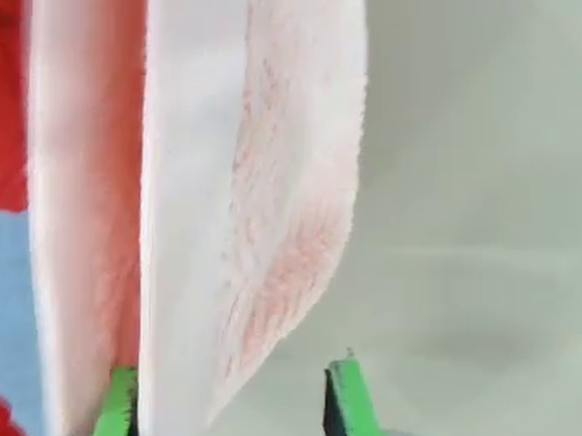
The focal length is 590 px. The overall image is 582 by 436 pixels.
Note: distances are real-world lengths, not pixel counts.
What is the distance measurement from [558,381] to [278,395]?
27.6cm

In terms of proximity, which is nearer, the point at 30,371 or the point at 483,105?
the point at 483,105

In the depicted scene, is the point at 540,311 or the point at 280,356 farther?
the point at 280,356

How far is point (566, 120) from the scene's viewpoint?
18.48 inches

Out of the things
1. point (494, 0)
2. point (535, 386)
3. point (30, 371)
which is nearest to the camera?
point (494, 0)

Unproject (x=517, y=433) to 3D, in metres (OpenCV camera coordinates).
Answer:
(0.225, 0.208, 0.526)

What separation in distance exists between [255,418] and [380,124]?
320 millimetres

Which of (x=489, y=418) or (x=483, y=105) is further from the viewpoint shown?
(x=489, y=418)

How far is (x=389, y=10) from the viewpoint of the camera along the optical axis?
1.601 feet

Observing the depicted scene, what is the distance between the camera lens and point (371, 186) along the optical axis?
1.708 feet

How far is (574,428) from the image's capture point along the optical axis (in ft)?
1.677

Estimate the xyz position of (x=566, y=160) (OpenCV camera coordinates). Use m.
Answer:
(0.239, -0.050, 0.476)

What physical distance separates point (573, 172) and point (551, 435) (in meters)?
0.254

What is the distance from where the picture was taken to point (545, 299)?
500 mm

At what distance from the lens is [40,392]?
1788 millimetres

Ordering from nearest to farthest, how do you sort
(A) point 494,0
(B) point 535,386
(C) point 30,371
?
(A) point 494,0 → (B) point 535,386 → (C) point 30,371

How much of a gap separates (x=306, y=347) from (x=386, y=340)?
7.8cm

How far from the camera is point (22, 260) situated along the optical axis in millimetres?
1699

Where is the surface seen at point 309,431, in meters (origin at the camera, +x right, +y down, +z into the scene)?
(0.022, 0.218, 0.578)

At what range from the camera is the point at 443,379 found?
0.536 metres

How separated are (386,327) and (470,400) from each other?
11.1 cm

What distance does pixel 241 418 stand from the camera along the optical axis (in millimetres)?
593

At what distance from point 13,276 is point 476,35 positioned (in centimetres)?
165.2
